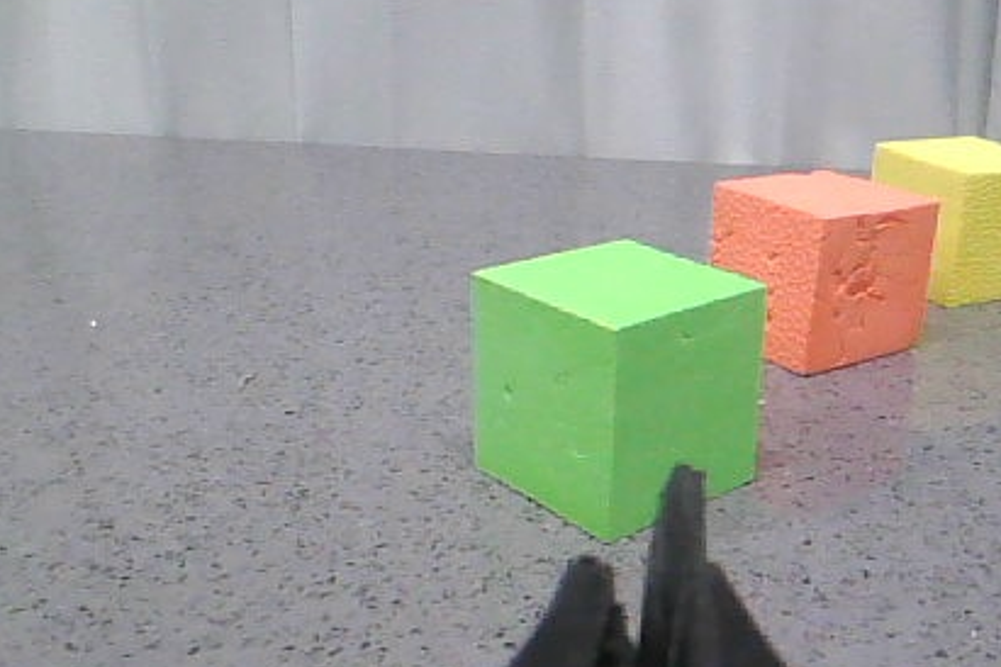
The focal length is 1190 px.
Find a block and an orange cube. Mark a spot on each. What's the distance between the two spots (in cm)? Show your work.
Block: at (619, 349), depth ≈ 30.1 cm
Orange cube: at (836, 244), depth ≈ 42.4 cm
Offset across the image ≈ 8.3 cm
Depth offset = 42.4 - 30.1 = 12.3 cm
Straight-line distance = √(offset across the image² + depth offset²) = √(8.3² + 12.3²) = 14.8 cm
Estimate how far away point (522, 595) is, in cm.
29.7
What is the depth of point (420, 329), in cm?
46.8
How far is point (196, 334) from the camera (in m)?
0.451
